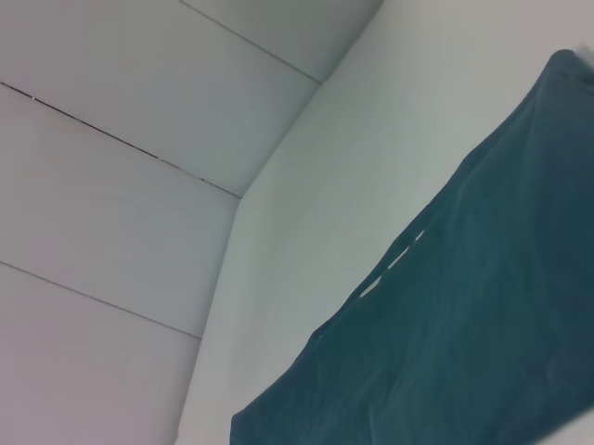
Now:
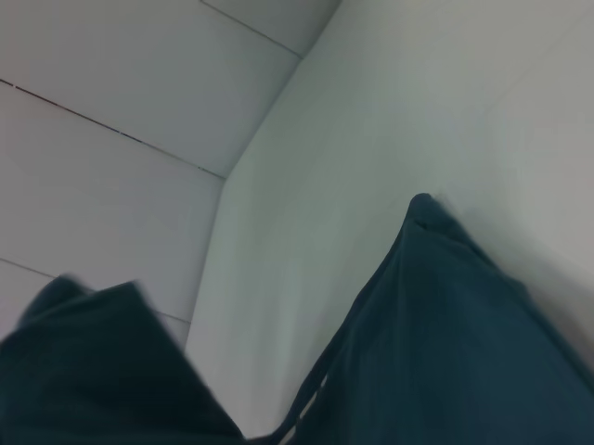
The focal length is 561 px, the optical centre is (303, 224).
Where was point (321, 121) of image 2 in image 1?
[337, 148]
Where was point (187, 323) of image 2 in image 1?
[197, 338]
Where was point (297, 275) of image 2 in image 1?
[309, 300]
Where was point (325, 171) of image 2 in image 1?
[339, 197]
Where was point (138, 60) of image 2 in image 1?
[160, 80]
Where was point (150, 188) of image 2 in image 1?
[166, 204]
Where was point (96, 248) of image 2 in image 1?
[110, 262]
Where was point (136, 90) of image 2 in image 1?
[157, 108]
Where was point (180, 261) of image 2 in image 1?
[192, 277]
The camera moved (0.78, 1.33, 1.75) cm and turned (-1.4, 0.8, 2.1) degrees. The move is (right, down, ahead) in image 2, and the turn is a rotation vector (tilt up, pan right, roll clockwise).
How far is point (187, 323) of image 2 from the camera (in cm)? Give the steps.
In image 1: (197, 338)
Lens distortion: small
With the camera's turn undone = (197, 338) rotated by (1.4, -0.8, -2.1) degrees = (193, 328)
Disparity in x = 193 − 187 = 6 px, too small to triangulate
Depth by eye ≈ 107.9 cm
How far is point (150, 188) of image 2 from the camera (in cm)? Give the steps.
In image 1: (166, 204)
Lens distortion: small
With the camera's turn undone = (166, 204) rotated by (1.4, -0.8, -2.1) degrees = (157, 195)
Disparity in x = 157 − 150 = 7 px, too small to triangulate
Depth by eye ≈ 118.5 cm
